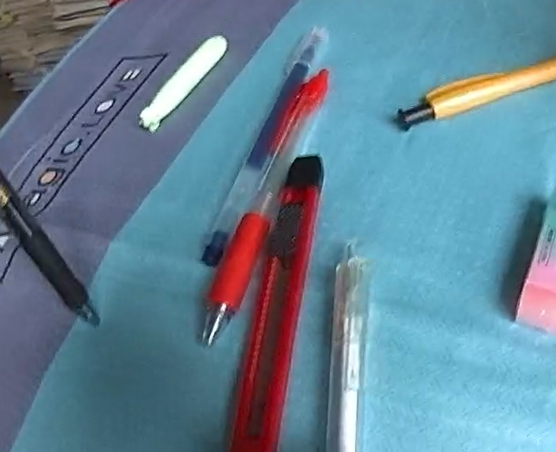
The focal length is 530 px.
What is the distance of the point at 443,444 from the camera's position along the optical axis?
5.17 inches

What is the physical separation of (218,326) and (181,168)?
0.294 ft

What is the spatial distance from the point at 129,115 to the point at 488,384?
0.230 metres

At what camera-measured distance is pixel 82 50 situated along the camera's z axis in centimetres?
36.6

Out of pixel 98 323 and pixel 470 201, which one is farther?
pixel 98 323

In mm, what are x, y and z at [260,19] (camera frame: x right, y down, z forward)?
(-13, -125, 303)

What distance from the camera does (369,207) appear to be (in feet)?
0.626

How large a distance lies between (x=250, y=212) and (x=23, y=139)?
0.204m

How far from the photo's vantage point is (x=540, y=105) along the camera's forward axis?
0.198 meters

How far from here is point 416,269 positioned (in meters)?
0.168

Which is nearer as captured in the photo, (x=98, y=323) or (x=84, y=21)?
(x=98, y=323)

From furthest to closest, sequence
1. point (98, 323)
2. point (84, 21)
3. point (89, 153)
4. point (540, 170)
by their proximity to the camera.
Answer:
point (84, 21)
point (89, 153)
point (98, 323)
point (540, 170)

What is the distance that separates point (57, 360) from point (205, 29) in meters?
0.215

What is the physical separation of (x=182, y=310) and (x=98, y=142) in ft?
0.440

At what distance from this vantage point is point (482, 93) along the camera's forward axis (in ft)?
0.664

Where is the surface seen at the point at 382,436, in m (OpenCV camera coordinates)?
(0.029, 0.059, 0.139)

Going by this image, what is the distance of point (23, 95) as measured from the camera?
1627mm

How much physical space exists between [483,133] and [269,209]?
0.289ft

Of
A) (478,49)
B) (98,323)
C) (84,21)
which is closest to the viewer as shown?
(98,323)

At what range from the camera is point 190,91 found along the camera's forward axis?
27.8 cm

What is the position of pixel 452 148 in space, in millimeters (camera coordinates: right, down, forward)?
(66, -32, 196)

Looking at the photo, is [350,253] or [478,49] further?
[478,49]

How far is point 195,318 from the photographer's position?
185mm
